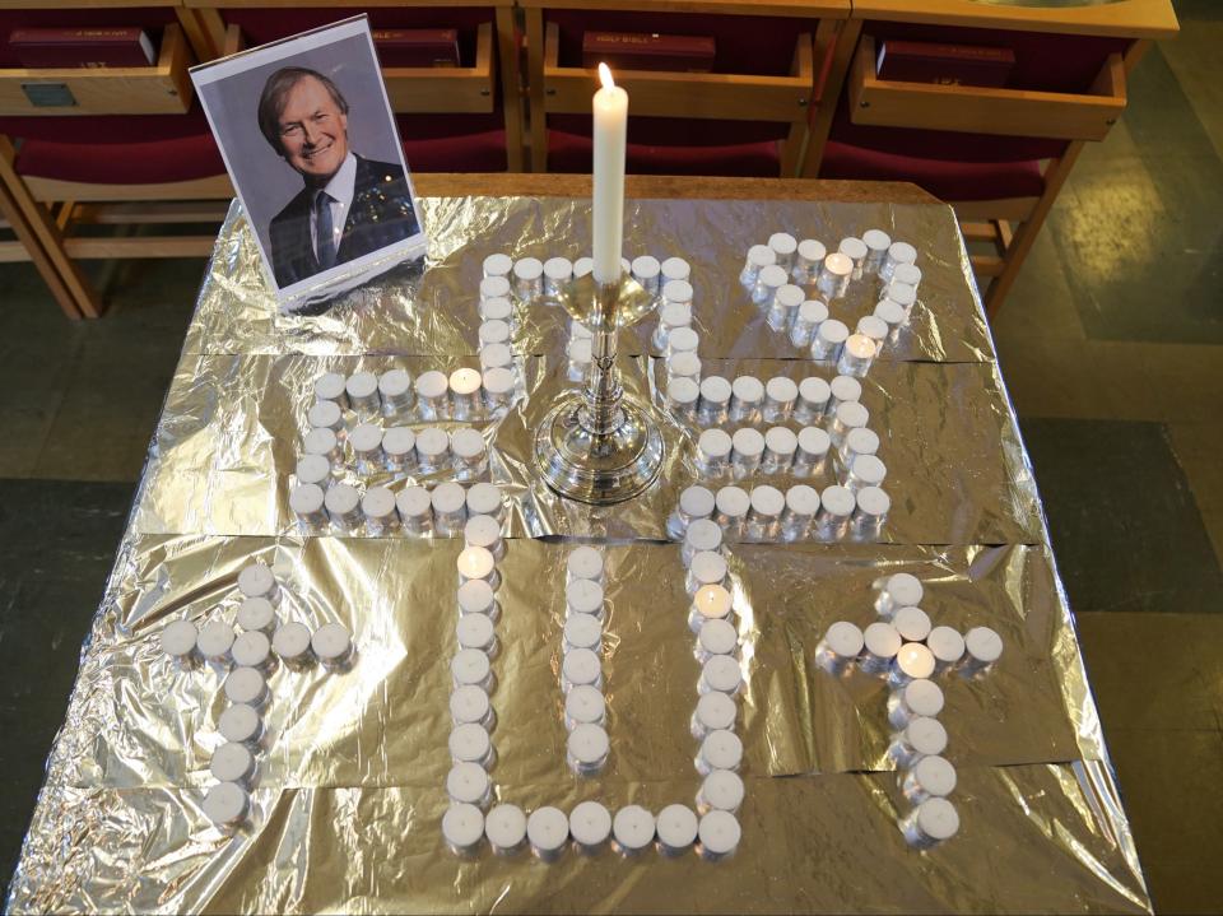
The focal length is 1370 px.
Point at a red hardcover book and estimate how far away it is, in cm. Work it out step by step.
Position in the image: (82, 47)
Opposite edges: (9, 45), (156, 51)
Size in pixels = sqrt((156 - 9)^2 + (51 - 45)^2) = 147 px
Physical size: about 20.6 cm
Distance from the camera = focal length * physical size / size in pixels = 1370 * 20.6 / 147 = 192.0 cm
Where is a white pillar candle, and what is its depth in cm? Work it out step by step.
Position in the image: (608, 176)
Opposite edges: (605, 64), (608, 280)
Size in pixels = sqrt((608 - 605)^2 + (280 - 64)^2) = 216 px
Physical size: about 19.4 cm
Distance from the camera = focal length * physical size / size in pixels = 1370 * 19.4 / 216 = 123.0 cm
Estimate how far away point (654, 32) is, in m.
2.024
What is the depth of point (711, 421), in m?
1.552
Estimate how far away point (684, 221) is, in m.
1.732
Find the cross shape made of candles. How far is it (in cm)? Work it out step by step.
Position in the image: (912, 694)
Opposite edges: (894, 575), (938, 842)
Size in pixels = sqrt((938 - 894)^2 + (842 - 575)^2) = 271 px
Physical size: about 27.4 cm
Distance from the camera = focal length * physical size / size in pixels = 1370 * 27.4 / 271 = 138.5 cm
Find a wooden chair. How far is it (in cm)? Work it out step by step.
Position in the image: (980, 134)
Opposite edges: (804, 164), (1122, 108)
Size in pixels = sqrt((1122 - 804)^2 + (164 - 108)^2) = 323 px
Physical size: about 49.9 cm
Distance from the camera = focal length * physical size / size in pixels = 1370 * 49.9 / 323 = 211.7 cm
